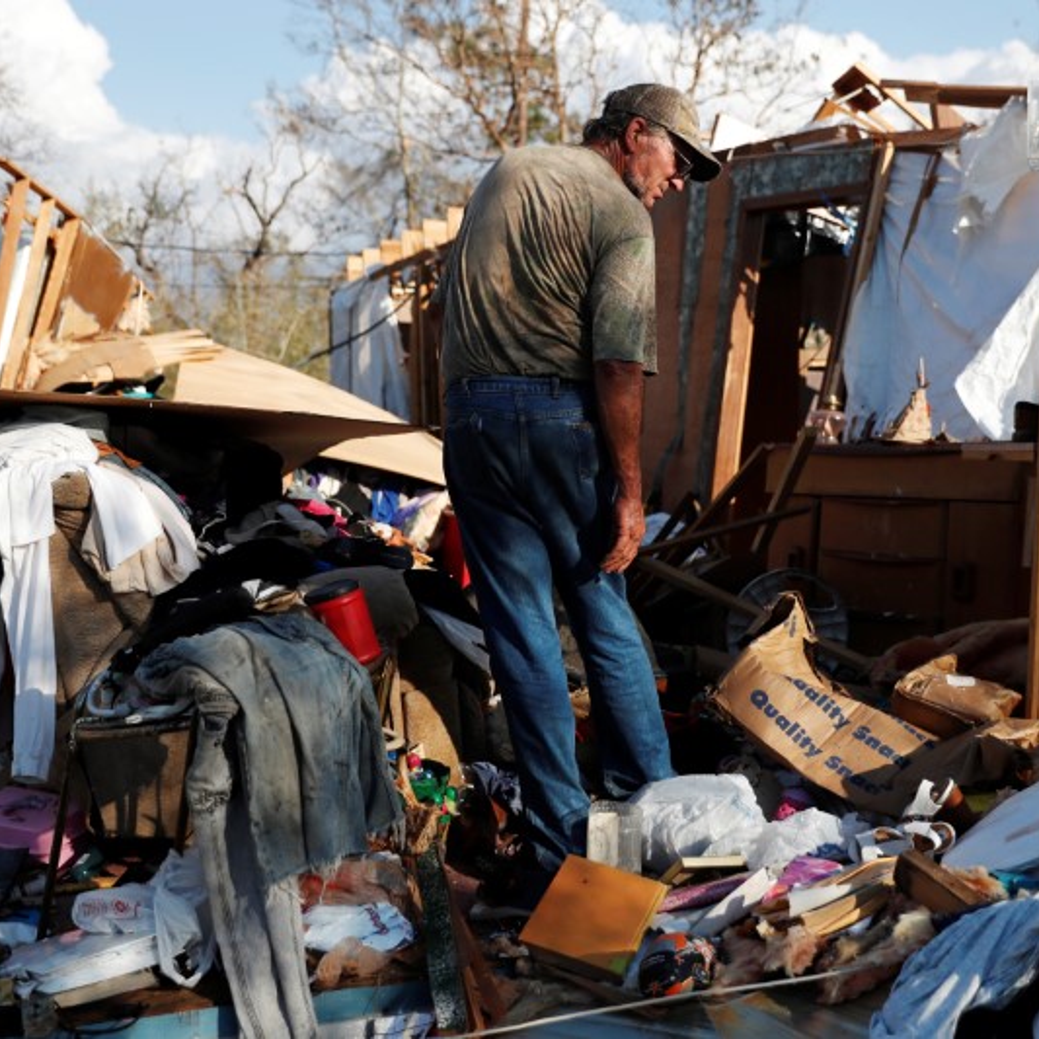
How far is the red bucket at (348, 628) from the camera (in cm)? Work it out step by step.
Endpoints: (326, 583), (377, 662)
Real size ≈ 27.2 cm
Size in the image = √((377 - 326)² + (662 - 583)²) = 94 px
Focal length ≈ 1320 px
Distance from the camera = focal length × real size / size in the image = 1320 × 27.2 / 94 = 382.0 cm
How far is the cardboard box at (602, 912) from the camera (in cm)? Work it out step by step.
Endpoints: (616, 867), (565, 970)
Real size ≈ 24.0 cm
Size in the image = √((616 - 565)² + (970 - 867)²) = 115 px
Distance from the camera = focal length × real size / size in the image = 1320 × 24.0 / 115 = 275.5 cm
